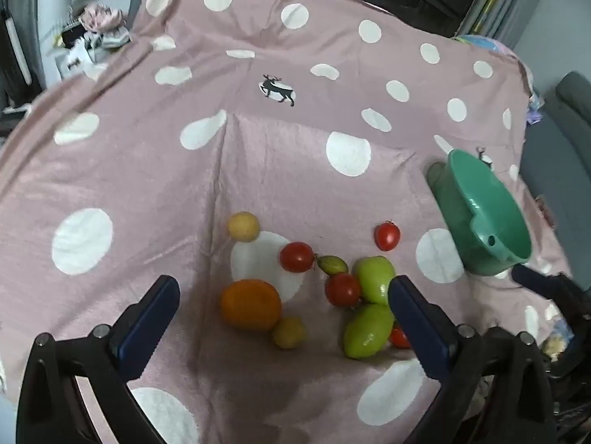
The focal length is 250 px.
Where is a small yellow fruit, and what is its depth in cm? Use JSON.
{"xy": [244, 227], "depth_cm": 21.3}
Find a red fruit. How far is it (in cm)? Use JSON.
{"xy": [341, 288], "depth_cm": 19.8}
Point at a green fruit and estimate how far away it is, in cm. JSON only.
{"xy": [368, 331], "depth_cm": 17.0}
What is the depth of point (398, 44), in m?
0.536
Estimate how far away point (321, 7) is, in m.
0.472
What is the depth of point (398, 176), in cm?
32.9
